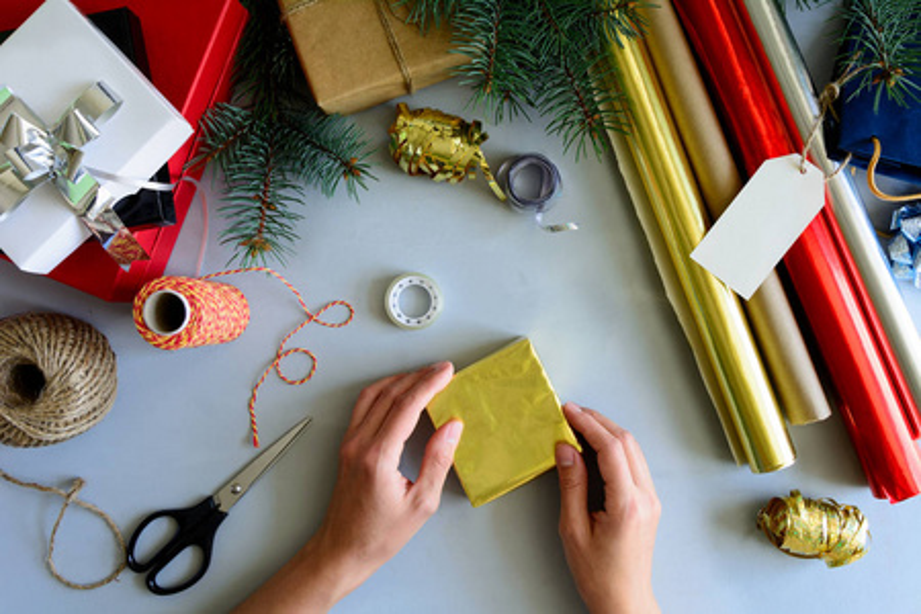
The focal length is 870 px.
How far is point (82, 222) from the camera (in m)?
0.537
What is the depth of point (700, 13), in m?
0.592
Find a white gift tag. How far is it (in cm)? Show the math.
Position in the image: (762, 224)
Edges: (717, 277), (811, 164)
Size in the image = sqrt((811 - 717)**2 + (277 - 164)**2) = 147 px
Actual size ~ 10.0 cm
Depth = focal length * actual size / size in the image = 870 * 10.0 / 147 = 59.2 cm
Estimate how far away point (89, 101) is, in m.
0.510
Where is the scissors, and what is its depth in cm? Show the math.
Position in the image: (203, 518)
Edges: (148, 574), (312, 418)
Size in the image = sqrt((312 - 148)**2 + (574 - 418)**2) = 226 px
Actual size ~ 16.3 cm
Depth = focal length * actual size / size in the image = 870 * 16.3 / 226 = 62.7 cm
